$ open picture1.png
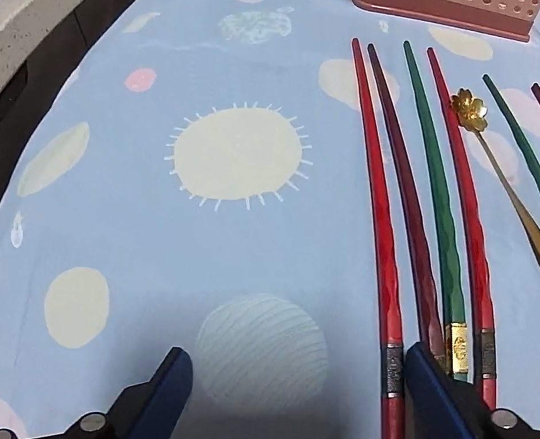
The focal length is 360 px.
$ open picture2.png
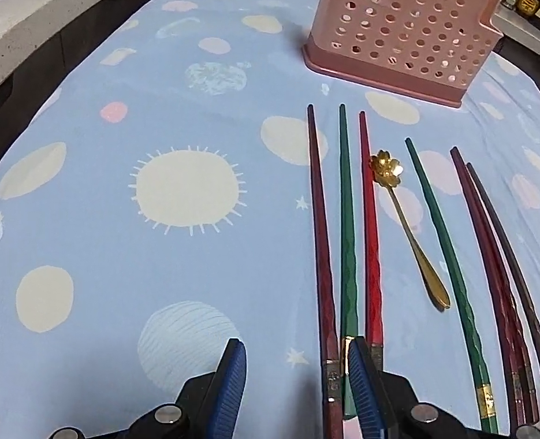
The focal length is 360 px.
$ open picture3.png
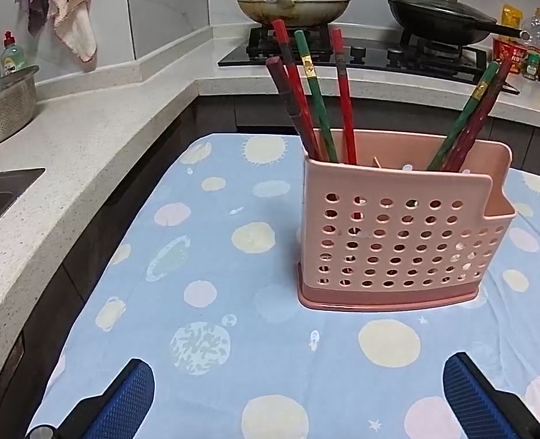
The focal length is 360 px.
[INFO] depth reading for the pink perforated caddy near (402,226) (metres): 0.250
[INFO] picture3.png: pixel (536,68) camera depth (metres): 0.883
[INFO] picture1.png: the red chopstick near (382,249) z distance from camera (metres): 0.139
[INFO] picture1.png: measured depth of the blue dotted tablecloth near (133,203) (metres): 0.156
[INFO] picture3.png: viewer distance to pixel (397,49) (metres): 0.952
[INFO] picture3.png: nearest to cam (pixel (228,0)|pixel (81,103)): pixel (81,103)
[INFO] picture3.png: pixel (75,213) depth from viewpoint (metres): 0.369
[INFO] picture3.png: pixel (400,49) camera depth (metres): 0.944
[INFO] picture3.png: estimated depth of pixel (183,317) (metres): 0.303
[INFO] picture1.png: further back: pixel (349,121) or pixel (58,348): pixel (349,121)
